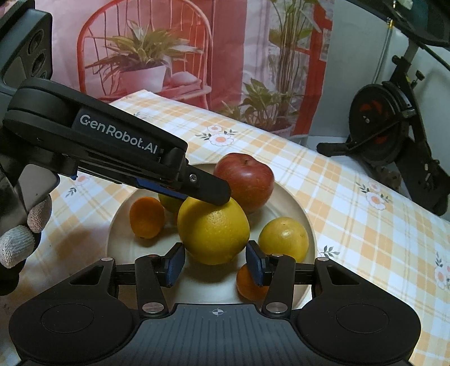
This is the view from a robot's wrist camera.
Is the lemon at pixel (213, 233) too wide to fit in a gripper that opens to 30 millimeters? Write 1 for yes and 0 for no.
1
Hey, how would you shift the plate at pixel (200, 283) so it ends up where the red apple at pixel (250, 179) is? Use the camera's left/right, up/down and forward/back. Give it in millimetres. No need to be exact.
44 millimeters right, then 92 millimeters up, then 8 millimeters forward
